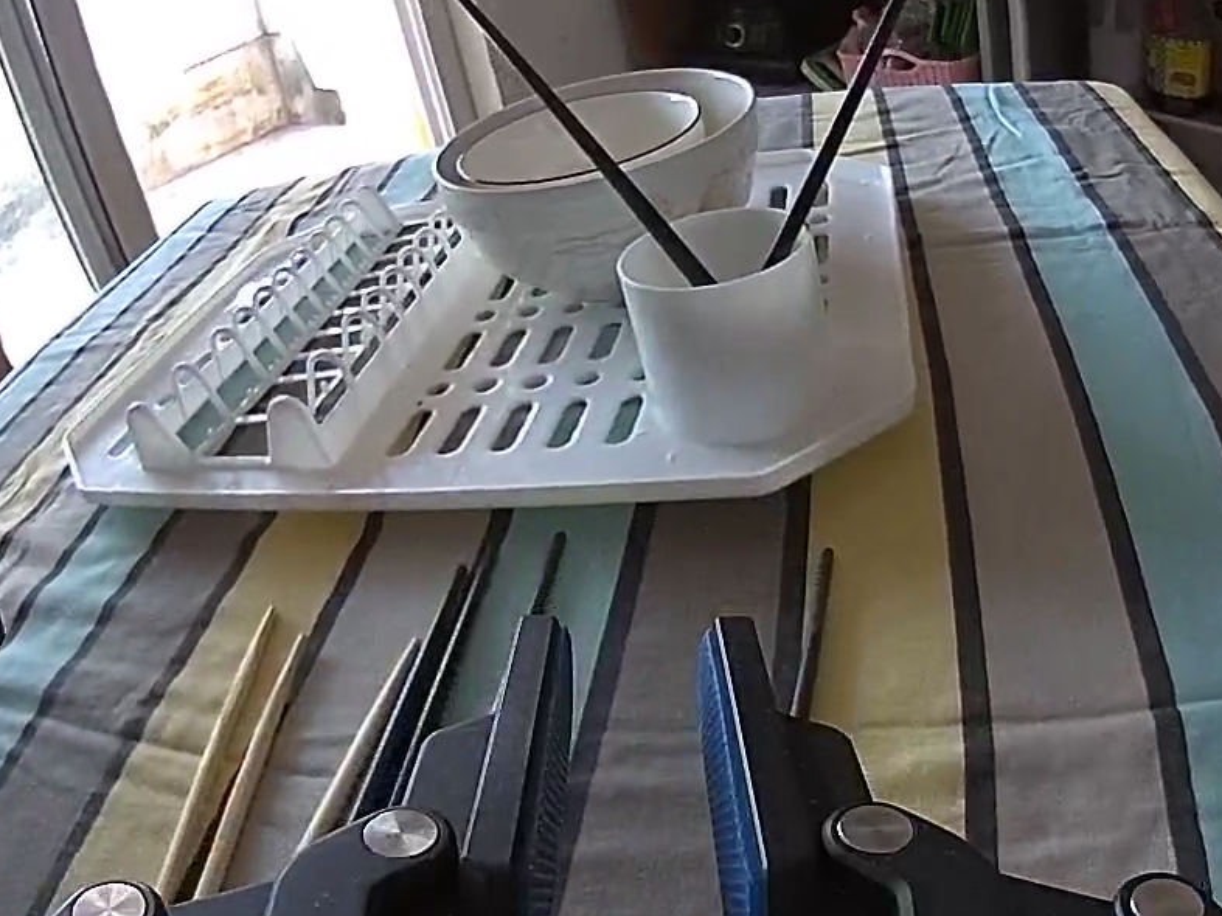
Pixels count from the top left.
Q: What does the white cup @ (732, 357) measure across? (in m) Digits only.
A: 0.064
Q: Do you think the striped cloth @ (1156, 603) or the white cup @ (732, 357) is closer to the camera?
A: striped cloth
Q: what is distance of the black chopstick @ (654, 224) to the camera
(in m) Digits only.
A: 0.346
